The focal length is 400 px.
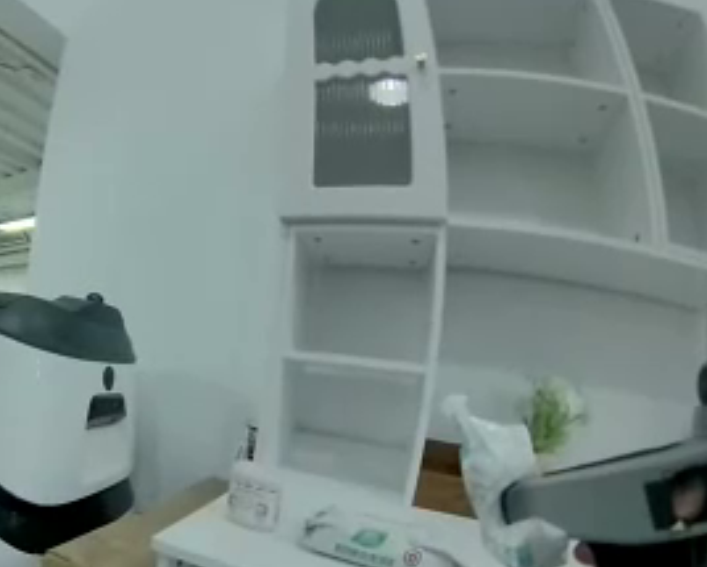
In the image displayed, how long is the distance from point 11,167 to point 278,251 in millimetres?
3294

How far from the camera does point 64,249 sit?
1.133 m

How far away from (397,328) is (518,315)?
0.269 m

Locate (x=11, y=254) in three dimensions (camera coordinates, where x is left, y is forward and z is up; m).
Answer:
(3.058, 2.912, 0.515)

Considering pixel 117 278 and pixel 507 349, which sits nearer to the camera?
pixel 507 349

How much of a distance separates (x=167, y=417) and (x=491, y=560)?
84.0 centimetres

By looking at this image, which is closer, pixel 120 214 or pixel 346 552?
pixel 346 552

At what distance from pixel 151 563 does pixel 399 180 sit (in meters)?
0.747

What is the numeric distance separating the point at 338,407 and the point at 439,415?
0.737ft

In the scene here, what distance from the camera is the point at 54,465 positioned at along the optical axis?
1.599 ft

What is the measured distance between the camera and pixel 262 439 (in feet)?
2.329

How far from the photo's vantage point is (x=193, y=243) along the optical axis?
1073 millimetres

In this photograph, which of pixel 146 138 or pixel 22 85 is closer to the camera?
pixel 146 138

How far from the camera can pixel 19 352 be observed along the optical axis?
0.487m

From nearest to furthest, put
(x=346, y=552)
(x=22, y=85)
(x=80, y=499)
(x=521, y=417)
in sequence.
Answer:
1. (x=346, y=552)
2. (x=80, y=499)
3. (x=521, y=417)
4. (x=22, y=85)

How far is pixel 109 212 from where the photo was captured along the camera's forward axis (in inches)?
44.92

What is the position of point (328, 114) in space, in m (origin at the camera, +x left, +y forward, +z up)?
(0.032, 0.837, 0.332)

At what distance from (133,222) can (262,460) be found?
2.755 feet

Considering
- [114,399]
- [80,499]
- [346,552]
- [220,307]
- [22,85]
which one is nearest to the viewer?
[346,552]

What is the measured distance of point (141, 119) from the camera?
3.969ft

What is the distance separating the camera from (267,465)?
702 mm

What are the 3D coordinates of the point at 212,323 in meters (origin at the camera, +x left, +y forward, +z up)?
(0.357, 1.011, -0.093)

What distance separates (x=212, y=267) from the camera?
1.051 m
